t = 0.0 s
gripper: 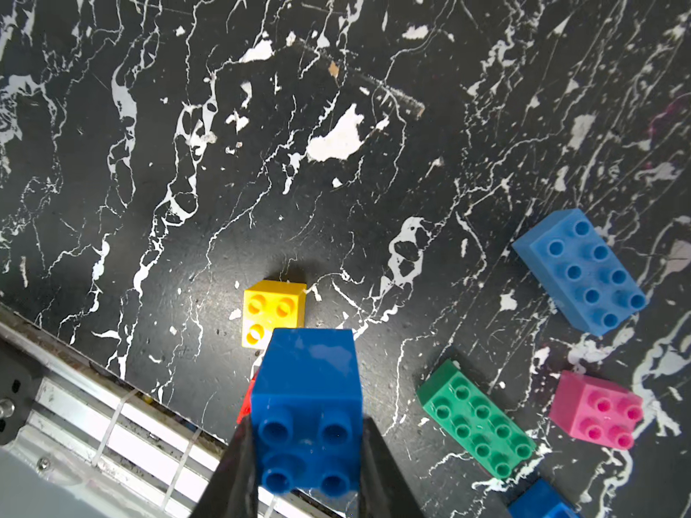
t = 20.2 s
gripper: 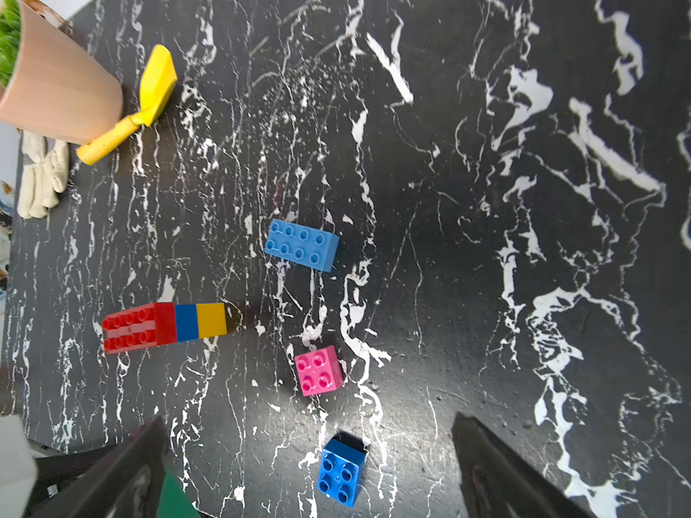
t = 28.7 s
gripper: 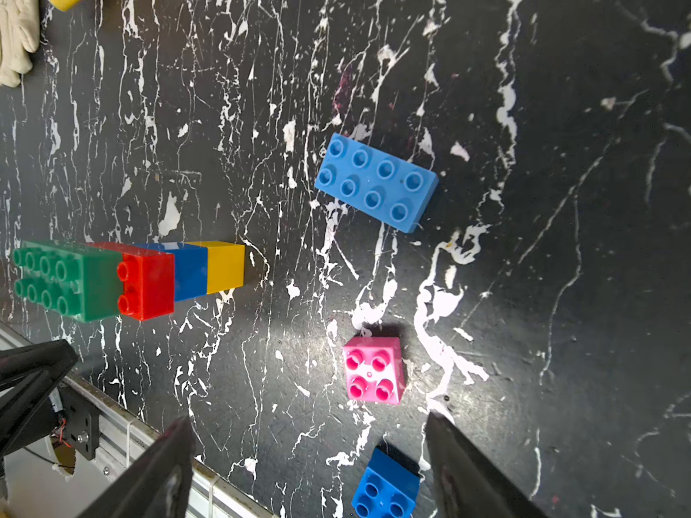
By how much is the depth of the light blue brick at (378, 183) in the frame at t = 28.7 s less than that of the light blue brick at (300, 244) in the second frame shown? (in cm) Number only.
10.0
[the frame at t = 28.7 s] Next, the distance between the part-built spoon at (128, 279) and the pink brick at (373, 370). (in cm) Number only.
14.2
